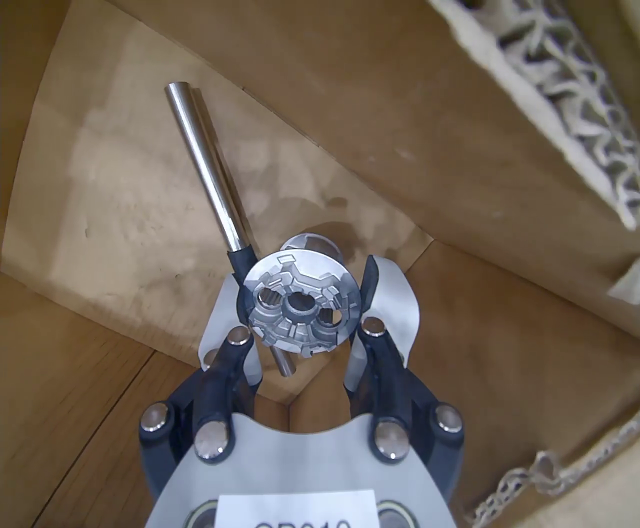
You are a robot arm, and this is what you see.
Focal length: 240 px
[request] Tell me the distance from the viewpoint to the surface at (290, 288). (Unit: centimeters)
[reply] The camera is separated from the surface at (290, 288) by 10.8cm.
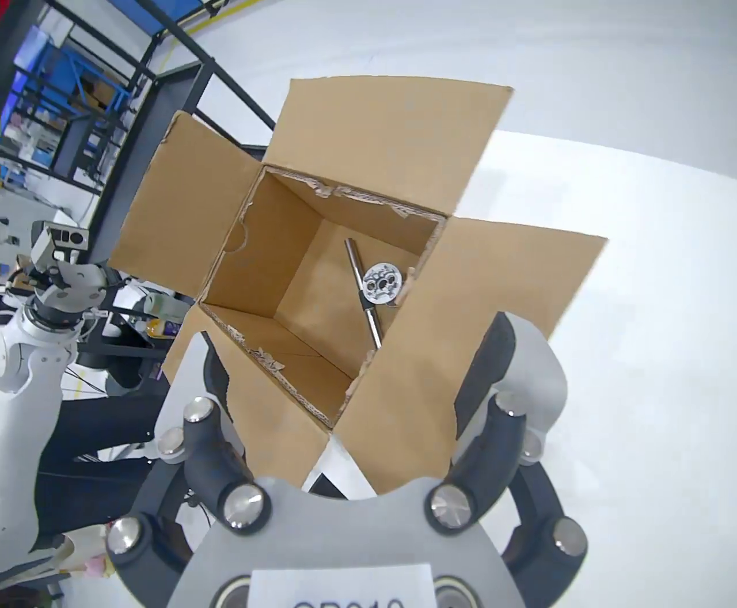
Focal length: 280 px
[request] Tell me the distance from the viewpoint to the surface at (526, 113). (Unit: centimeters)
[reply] The camera is separated from the surface at (526, 113) by 98.9cm.
